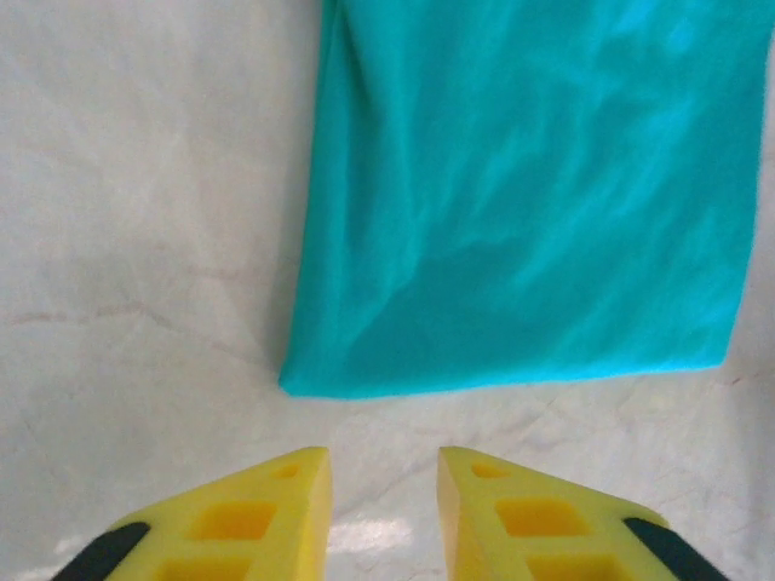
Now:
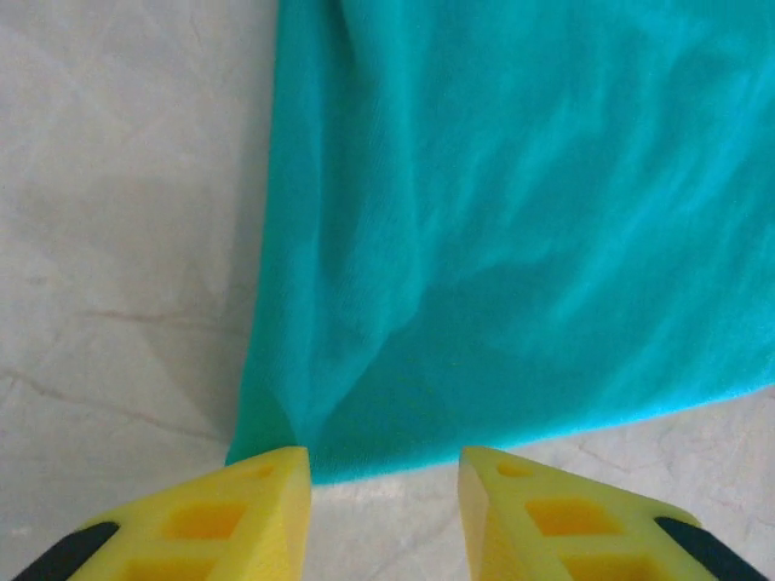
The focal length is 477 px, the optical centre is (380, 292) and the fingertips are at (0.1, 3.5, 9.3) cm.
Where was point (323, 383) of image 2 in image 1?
[348, 320]
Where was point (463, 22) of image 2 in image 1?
[438, 78]
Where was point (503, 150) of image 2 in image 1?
[471, 164]
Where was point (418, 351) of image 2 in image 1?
[412, 308]
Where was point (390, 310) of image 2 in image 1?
[395, 273]
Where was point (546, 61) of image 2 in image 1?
[498, 103]
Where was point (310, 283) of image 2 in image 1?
[338, 248]
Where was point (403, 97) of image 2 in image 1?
[397, 127]
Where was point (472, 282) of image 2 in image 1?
[453, 256]
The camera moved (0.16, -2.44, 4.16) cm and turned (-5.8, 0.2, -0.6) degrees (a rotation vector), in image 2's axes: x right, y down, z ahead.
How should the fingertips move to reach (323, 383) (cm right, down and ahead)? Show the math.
Same point in image 1: (348, 320)
Lens distortion: small
With the camera's turn undone = (348, 320) rotated by (5.8, -0.2, 0.6) degrees = (346, 271)
Parallax in y = 271 - 383 = -112 px
Pixels from centre = 271 - 292 = -21 px
Depth = (focal length * move down - pixels from centre * move ahead) / parallax = (477 * (-2.44) - (-21) * 4.16) / (-112) = (-1163.88 - (-87.36)) / (-112) = -1076.52 / (-112) = 9.6 cm
Right of the camera = (x - centre x) * depth / focal length = (323 - 380) * 9.6 / 477 = -1.1 cm
Down from the camera = (y - centre y) * depth / focal length = (383 - 292) * 9.6 / 477 = 1.8 cm
Offset = (right, down, depth) - fingertips = (-1.1, 1.8, 9.6) - (0.1, 3.5, 9.3) = (-1.2, -1.7, 0.3) cm
Between the fingers? maybe
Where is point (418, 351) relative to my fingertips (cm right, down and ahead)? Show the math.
Same point in image 1: (412, 308)
Lens distortion: small
With the camera's turn undone = (412, 308) rotated by (5.8, -0.2, 0.6) degrees = (410, 260)
Parallax in y = 260 - 351 = -91 px
Pixels from centre = 260 - 292 = -32 px
Depth = (focal length * move down - pixels from centre * move ahead) / parallax = (477 * (-2.44) - (-32) * 4.16) / (-91) = (-1163.88 - (-133.12)) / (-91) = -1030.76 / (-91) = 11.3 cm
Right of the camera = (x - centre x) * depth / focal length = (418 - 380) * 11.3 / 477 = 0.9 cm
Down from the camera = (y - centre y) * depth / focal length = (351 - 292) * 11.3 / 477 = 1.4 cm
Offset = (right, down, depth) - fingertips = (0.9, 1.4, 11.3) - (0.1, 3.5, 9.3) = (0.8, -2.1, 2.0) cm
Between the fingers? no
